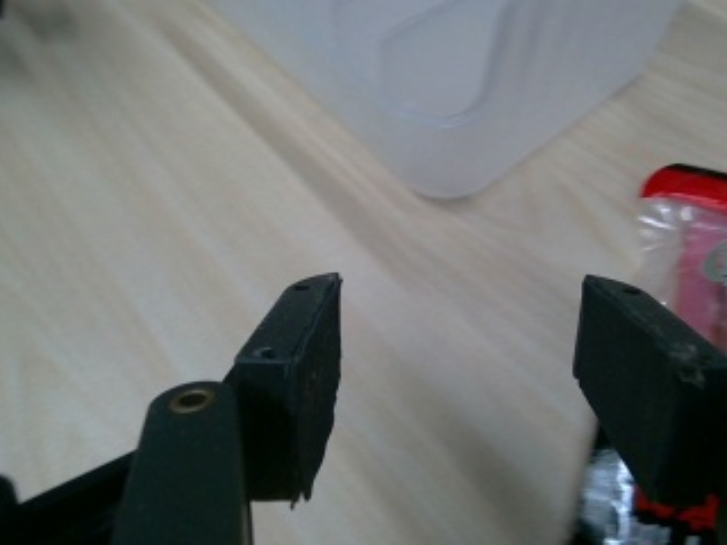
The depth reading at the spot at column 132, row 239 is 20.4 cm.
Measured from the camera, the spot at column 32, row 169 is 23.1 cm away.
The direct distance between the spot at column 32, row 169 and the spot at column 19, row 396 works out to 10.7 cm.
